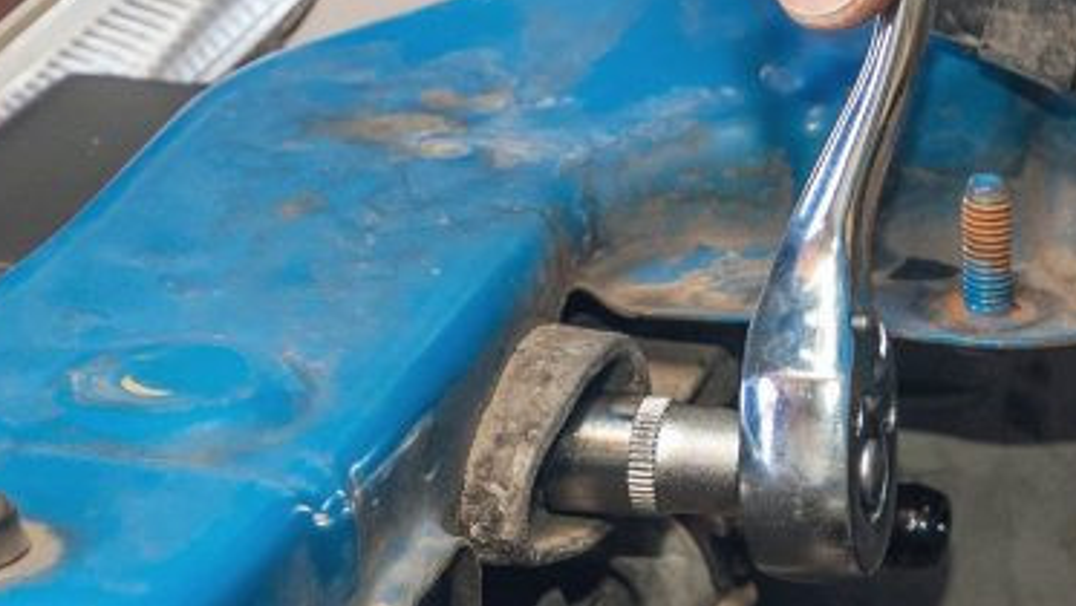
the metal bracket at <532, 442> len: 1.4 inches.
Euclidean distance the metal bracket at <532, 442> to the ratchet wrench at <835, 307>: 1.8 inches.
